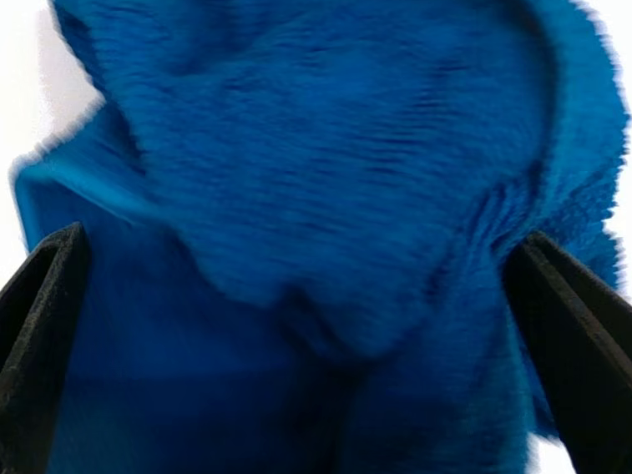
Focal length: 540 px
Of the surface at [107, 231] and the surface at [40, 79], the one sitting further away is the surface at [40, 79].
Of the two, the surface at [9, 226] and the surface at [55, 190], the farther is the surface at [9, 226].
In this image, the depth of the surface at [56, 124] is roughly 5.7 inches.
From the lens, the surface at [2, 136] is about 5.7 inches away.
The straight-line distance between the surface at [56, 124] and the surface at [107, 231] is 2.1 inches.
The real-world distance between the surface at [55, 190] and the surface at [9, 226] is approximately 1.6 inches.
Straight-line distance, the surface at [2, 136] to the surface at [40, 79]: 0.8 inches.
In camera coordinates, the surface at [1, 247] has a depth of 5.6 inches.
